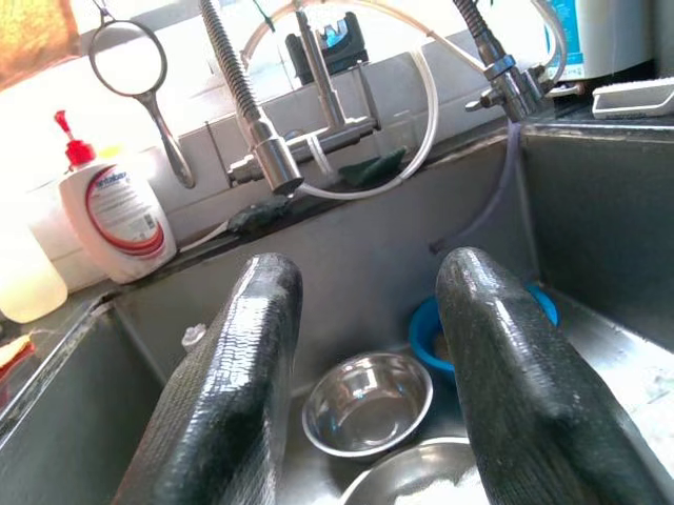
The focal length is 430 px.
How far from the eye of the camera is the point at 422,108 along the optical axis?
0.510 m

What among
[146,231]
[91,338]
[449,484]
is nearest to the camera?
[449,484]

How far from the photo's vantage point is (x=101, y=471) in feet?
1.113

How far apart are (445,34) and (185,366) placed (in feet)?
1.764

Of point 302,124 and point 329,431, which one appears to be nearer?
point 329,431

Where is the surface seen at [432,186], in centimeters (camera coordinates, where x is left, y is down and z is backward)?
(-11.0, -7.5, -49.3)

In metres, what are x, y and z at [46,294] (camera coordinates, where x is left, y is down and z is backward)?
(0.338, 0.051, -0.477)

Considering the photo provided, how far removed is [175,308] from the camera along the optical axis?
1.569ft

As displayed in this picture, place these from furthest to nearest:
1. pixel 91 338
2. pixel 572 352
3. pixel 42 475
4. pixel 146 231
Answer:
1. pixel 146 231
2. pixel 91 338
3. pixel 42 475
4. pixel 572 352

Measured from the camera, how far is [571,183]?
0.426 m

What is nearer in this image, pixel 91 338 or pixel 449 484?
pixel 449 484

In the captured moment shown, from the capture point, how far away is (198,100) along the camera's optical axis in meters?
0.511

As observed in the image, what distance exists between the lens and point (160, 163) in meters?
0.497

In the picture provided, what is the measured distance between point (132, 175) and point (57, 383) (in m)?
0.231

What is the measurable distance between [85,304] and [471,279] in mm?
484

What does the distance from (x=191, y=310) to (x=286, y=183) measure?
0.279m

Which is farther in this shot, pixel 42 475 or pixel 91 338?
pixel 91 338

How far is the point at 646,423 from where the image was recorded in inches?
13.55

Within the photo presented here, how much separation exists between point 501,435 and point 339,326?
46.8 cm

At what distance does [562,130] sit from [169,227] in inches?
17.51

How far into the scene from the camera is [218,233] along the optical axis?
1.661 ft

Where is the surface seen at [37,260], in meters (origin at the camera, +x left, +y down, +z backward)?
(0.347, 0.012, -0.475)

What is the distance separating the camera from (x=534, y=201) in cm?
49.6
